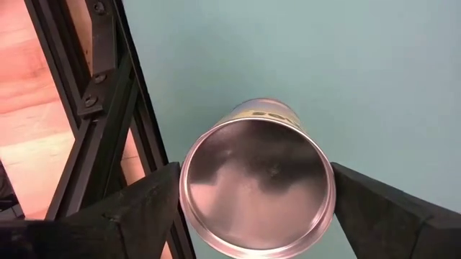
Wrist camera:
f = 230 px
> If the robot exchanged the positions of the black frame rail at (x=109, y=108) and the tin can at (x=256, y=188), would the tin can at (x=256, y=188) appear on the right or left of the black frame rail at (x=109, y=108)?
Left.
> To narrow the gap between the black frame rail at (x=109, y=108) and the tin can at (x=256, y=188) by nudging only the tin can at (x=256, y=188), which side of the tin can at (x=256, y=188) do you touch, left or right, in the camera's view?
Right.
